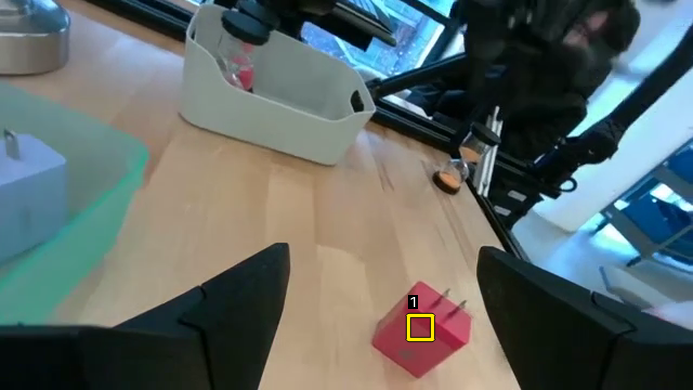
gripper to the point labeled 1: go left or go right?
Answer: Right.
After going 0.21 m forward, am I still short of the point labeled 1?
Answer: No.
